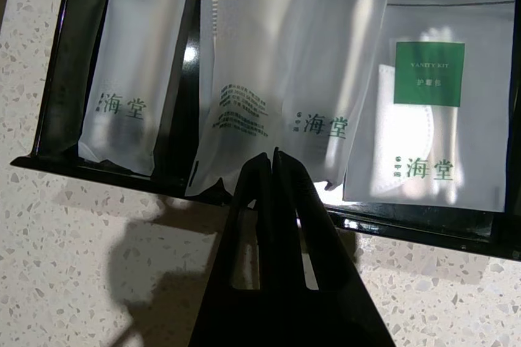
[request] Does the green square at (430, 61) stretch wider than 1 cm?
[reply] yes
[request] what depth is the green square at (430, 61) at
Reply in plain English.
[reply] The camera sees the green square at (430, 61) at a depth of 17.2 cm.
